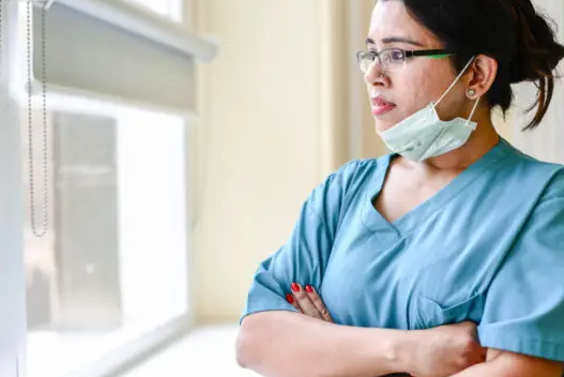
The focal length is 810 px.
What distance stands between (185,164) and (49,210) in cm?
60

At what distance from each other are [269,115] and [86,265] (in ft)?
2.50

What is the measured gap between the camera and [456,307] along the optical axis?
3.67 feet

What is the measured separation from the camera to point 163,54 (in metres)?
2.17

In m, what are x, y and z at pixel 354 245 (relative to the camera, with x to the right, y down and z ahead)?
(0.11, 0.09, 1.24)

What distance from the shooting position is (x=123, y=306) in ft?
8.24

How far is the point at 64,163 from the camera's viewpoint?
213 centimetres

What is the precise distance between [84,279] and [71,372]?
49 centimetres

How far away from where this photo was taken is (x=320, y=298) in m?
1.28

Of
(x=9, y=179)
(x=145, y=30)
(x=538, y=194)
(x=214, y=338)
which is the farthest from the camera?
(x=214, y=338)

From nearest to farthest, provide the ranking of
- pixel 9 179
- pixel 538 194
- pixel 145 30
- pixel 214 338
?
pixel 538 194, pixel 9 179, pixel 145 30, pixel 214 338

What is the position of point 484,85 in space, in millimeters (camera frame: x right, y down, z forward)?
(301, -153, 1215)

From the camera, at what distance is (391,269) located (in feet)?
3.90

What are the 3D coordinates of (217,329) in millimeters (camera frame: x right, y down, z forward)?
(-203, 445, 2563)

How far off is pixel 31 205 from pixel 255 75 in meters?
1.12

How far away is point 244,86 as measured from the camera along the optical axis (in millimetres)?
2651

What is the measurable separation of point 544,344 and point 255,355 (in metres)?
0.44

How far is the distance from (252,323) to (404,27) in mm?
506

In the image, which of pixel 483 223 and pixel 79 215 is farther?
pixel 79 215

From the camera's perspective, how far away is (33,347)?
1.90 meters

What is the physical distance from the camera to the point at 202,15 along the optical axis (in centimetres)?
266

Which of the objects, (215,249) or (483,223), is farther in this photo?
(215,249)
